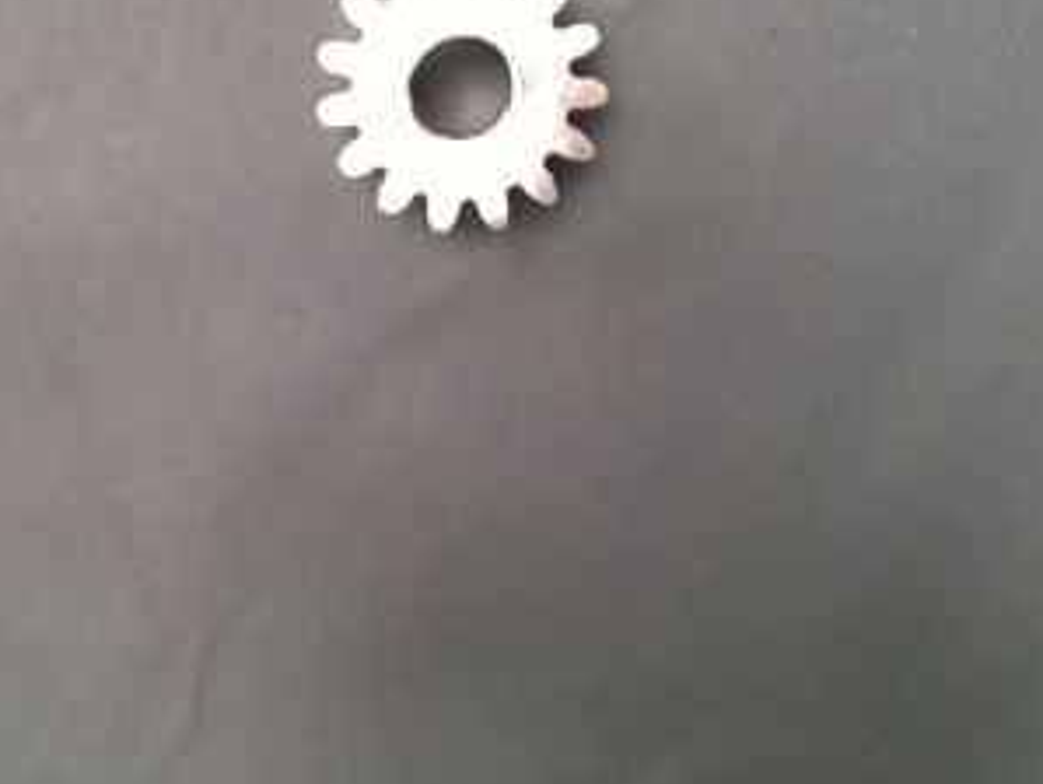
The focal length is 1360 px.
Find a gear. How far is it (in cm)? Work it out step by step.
Pixel: (442, 5)
Endpoints: (354, 129), (594, 30)
Apparent size = √((594 - 354)² + (129 - 30)²) = 260 px
True size ≈ 3.7 cm
Depth = focal length × true size / apparent size = 1360 × 3.7 / 260 = 19.4 cm
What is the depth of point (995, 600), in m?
0.231
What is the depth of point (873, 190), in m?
0.216
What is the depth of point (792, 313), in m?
0.221
